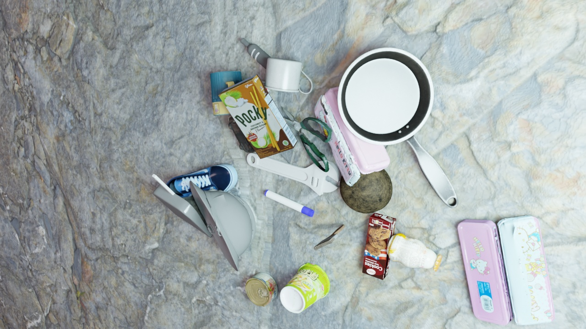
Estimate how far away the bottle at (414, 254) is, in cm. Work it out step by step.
Edge pixels: (388, 243), (440, 263)
Actual span across the view ≈ 11.8 cm
Span in pixels = √((440 - 388)² + (263 - 243)²) = 56 px
Focal length ≈ 420 px
Depth = focal length × actual span / span in pixels = 420 × 11.8 / 56 = 88.5 cm
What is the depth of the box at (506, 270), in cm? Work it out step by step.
Edge pixels: (501, 219), (521, 325)
Actual span across the view ≈ 20.9 cm
Span in pixels = √((521 - 501)² + (325 - 219)²) = 108 px
Depth = focal length × actual span / span in pixels = 420 × 20.9 / 108 = 81.3 cm
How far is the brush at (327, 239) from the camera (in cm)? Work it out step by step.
Edge pixels: (314, 249), (344, 225)
Actual span across the view ≈ 8.7 cm
Span in pixels = √((344 - 314)² + (249 - 225)²) = 38 px
Depth = focal length × actual span / span in pixels = 420 × 8.7 / 38 = 96.2 cm
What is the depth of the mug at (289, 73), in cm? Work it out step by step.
Edge pixels: (265, 75), (312, 81)
Actual span across the view ≈ 10.8 cm
Span in pixels = √((312 - 265)² + (81 - 75)²) = 47 px
Depth = focal length × actual span / span in pixels = 420 × 10.8 / 47 = 96.5 cm
